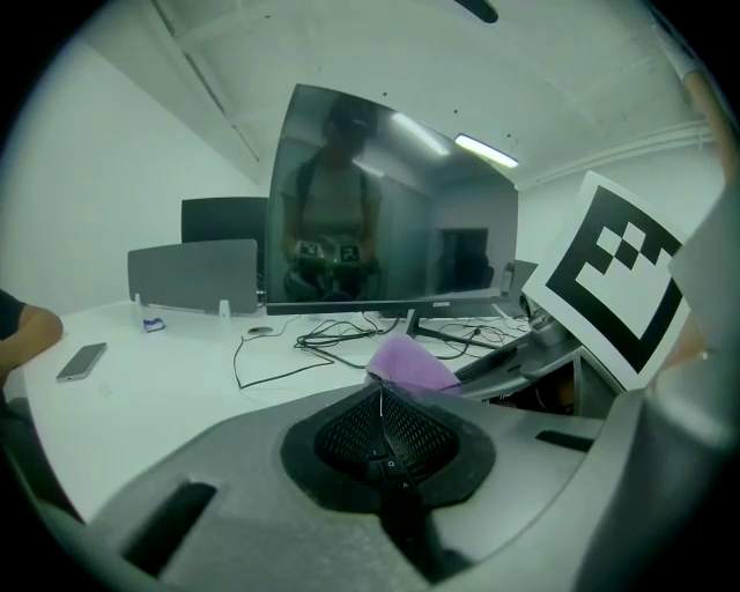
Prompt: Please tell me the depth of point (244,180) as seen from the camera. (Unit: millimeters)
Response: I'd say 2422 millimeters.

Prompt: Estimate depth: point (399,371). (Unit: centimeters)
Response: That's 13.3 centimeters.

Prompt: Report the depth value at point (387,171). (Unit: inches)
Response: Close to 9.5 inches.

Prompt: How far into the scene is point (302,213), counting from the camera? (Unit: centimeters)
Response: That's 20.8 centimeters.

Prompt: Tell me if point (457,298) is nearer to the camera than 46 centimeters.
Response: Yes

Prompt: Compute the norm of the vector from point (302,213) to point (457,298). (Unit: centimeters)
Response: It's about 33.2 centimeters.

